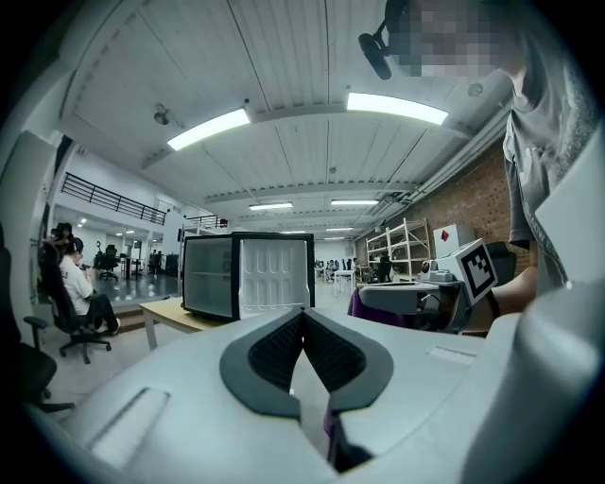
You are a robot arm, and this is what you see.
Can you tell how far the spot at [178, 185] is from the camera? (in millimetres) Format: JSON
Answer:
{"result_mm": 2618}
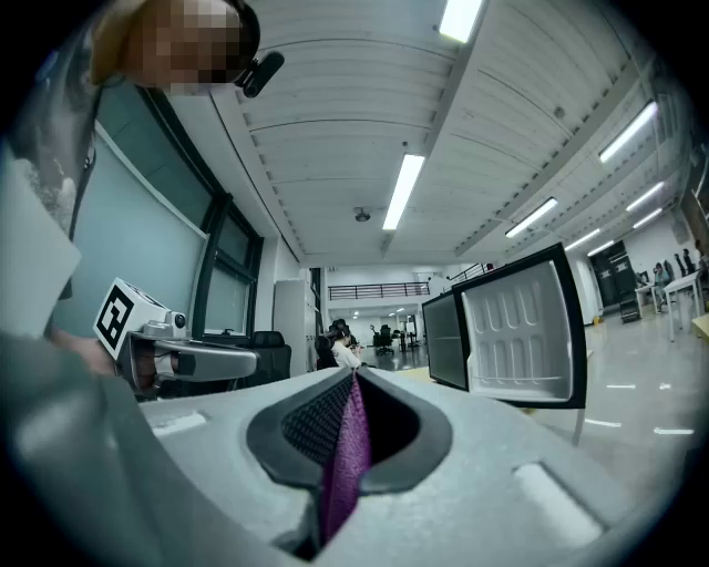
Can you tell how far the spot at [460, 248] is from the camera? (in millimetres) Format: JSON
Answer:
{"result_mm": 3657}
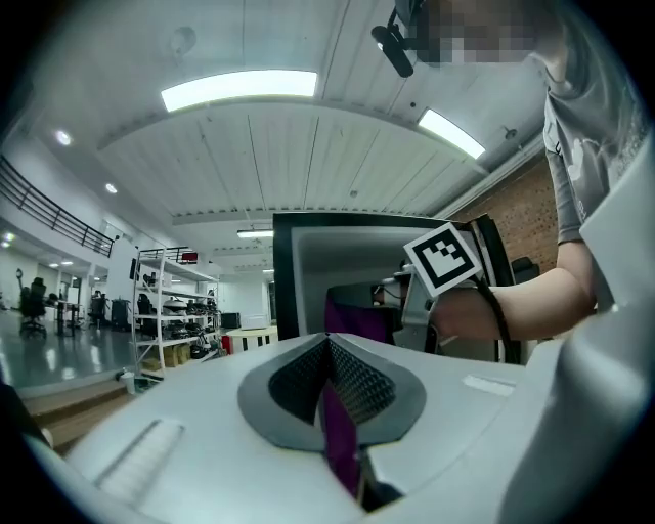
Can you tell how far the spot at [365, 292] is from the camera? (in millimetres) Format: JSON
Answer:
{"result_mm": 187}
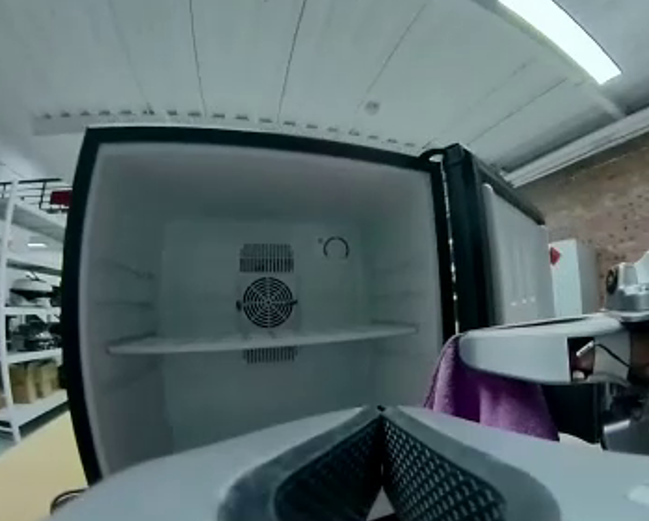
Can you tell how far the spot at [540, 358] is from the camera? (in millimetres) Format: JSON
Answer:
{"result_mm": 120}
